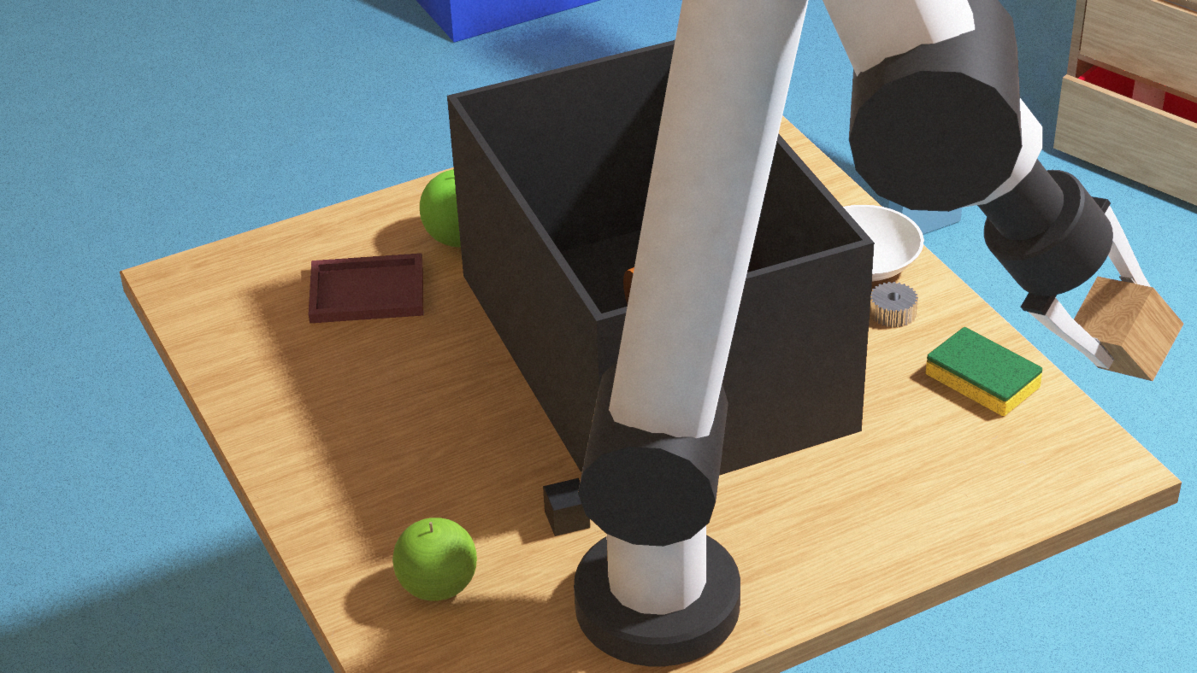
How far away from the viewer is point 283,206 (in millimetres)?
3542

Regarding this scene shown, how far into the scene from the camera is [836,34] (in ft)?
12.872

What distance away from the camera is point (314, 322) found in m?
2.062

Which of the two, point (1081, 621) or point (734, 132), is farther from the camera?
point (1081, 621)

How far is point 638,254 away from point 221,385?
64.0 centimetres

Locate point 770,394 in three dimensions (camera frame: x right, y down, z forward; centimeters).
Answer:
(15.4, 5.2, 183.5)

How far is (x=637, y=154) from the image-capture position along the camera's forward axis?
210.0 centimetres

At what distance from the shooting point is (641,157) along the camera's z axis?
6.905 feet

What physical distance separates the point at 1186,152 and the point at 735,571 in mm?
1934

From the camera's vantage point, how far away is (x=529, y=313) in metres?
1.902

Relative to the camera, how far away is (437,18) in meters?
3.981

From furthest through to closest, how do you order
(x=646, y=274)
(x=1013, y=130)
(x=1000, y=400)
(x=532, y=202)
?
(x=532, y=202), (x=1000, y=400), (x=646, y=274), (x=1013, y=130)

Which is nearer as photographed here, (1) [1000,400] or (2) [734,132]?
(2) [734,132]

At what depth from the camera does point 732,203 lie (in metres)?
1.426

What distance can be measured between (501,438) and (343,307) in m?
0.251

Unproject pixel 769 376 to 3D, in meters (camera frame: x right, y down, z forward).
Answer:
(0.152, 0.035, 1.821)

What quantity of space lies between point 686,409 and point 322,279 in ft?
2.202
